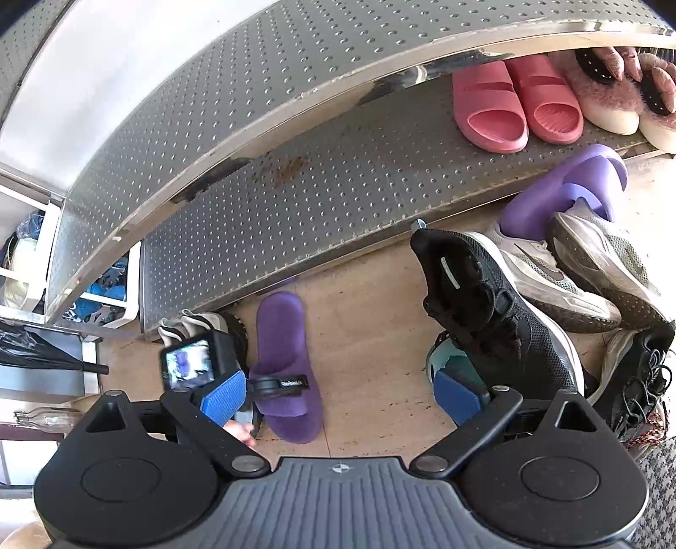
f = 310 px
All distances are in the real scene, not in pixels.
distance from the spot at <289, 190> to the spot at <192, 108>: 25 centimeters
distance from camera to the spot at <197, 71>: 33 centimeters
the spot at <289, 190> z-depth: 53 centimeters
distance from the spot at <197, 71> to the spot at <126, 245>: 27 centimeters
